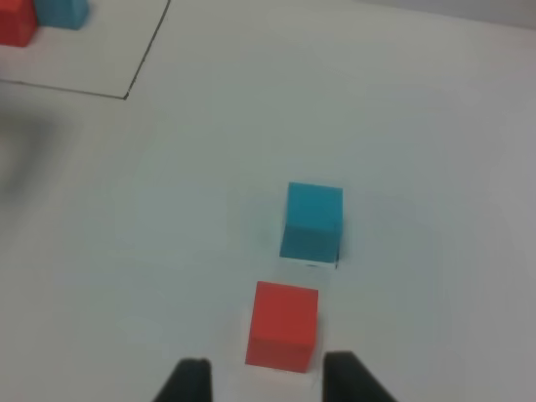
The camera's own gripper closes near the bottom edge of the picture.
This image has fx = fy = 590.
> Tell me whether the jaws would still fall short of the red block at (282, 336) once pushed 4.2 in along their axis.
yes
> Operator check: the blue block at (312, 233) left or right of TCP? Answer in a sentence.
The blue block at (312, 233) is positioned to the gripper's right.
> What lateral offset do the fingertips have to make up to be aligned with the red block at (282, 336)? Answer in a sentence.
The lateral shift required before the jaws line up with the red block at (282, 336) is 0.9 in to the right.
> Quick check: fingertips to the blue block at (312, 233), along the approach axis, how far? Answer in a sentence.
To be level with the blue block at (312, 233), the gripper must still advance 10.8 in.
